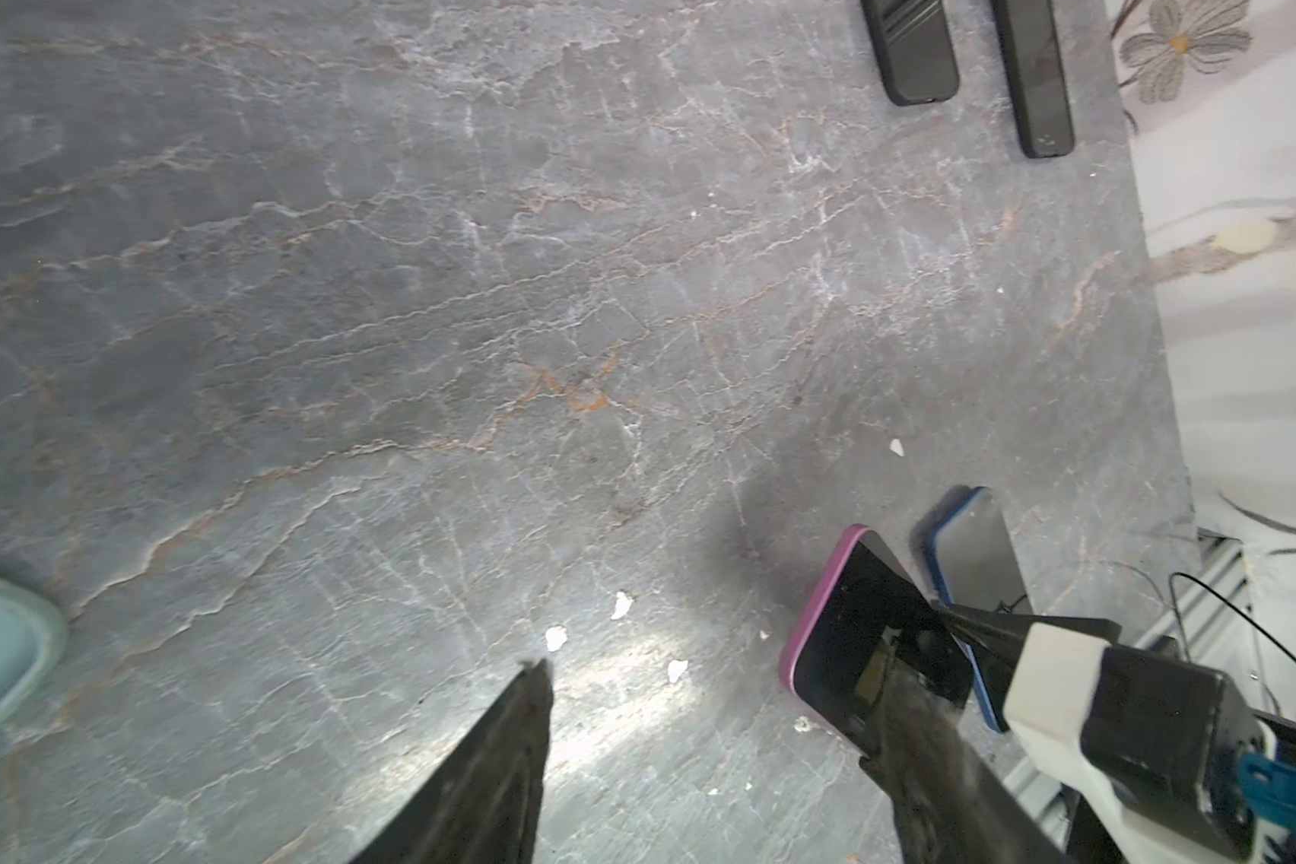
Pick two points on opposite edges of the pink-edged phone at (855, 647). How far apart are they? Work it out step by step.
Real span ≈ 6.9 cm
Edge pixels: (821, 716), (898, 563)
Apparent span = √((898 - 821)² + (716 - 563)²) = 171 px
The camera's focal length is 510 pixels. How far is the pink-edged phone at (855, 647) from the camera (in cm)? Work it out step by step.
Distance = focal length × real span / apparent span = 510 × 6.9 / 171 = 20.6 cm
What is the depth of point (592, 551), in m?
0.222
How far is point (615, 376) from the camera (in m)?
0.233
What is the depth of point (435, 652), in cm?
19.0
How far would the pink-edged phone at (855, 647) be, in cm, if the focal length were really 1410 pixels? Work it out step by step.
Distance = focal length × real span / apparent span = 1410 × 6.9 / 171 = 56.9 cm
